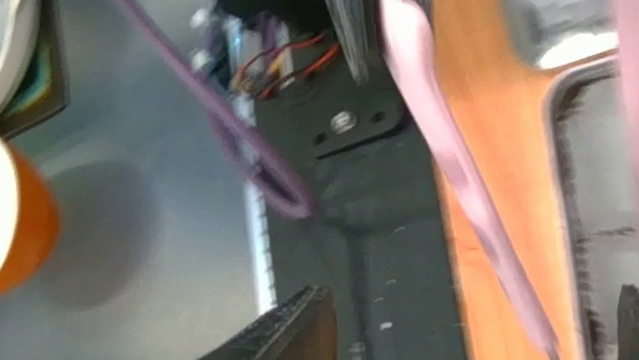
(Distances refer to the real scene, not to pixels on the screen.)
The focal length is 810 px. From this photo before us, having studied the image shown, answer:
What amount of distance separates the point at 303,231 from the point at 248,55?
12.4cm

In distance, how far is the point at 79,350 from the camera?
1.897ft

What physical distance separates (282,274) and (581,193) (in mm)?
195

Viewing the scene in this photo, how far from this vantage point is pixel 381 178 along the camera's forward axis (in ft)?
1.498

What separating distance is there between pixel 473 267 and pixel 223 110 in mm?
149

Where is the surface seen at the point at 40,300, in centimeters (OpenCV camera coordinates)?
(-19.2, 8.6, 61.0)

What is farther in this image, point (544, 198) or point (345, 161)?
point (345, 161)

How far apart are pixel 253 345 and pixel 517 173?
0.317m

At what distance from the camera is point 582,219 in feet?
1.165

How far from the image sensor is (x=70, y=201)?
60.9 cm

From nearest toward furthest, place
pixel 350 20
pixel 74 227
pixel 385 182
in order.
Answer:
pixel 350 20 → pixel 385 182 → pixel 74 227

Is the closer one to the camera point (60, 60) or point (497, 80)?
point (497, 80)

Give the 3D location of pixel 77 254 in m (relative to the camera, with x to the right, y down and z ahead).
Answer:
(-0.163, 0.052, 0.595)

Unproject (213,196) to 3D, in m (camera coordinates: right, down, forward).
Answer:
(-0.064, 0.011, 0.529)

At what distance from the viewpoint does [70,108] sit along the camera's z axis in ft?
2.052

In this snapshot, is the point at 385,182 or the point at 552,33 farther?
the point at 385,182

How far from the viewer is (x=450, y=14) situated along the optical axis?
1.482ft

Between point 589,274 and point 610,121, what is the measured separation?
0.235 ft

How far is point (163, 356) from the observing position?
53.0 cm

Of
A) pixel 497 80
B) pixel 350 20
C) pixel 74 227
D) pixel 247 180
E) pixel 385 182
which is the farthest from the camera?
pixel 74 227

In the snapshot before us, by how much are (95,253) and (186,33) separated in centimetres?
16.3

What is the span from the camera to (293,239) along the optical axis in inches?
19.03

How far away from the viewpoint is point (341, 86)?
1.566ft
